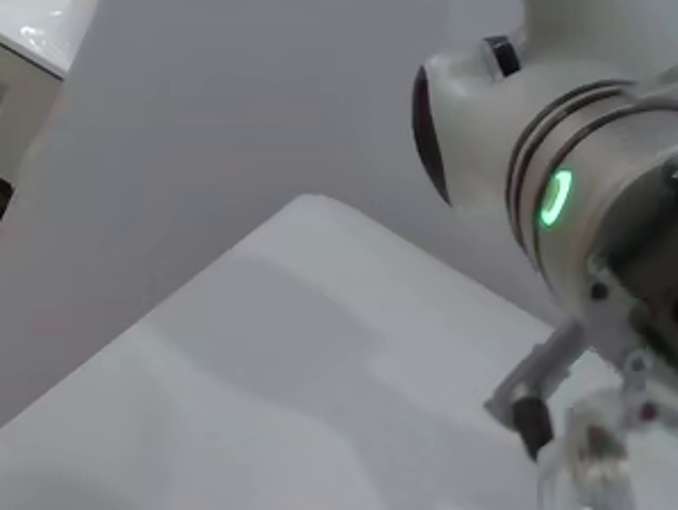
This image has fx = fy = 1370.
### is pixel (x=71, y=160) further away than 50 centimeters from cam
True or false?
True

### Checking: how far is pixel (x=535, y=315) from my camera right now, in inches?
29.8 inches

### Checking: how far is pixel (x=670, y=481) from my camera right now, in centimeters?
65.7 centimeters

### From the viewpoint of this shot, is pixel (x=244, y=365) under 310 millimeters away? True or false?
False

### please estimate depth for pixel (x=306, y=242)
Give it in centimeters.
67.5 centimeters

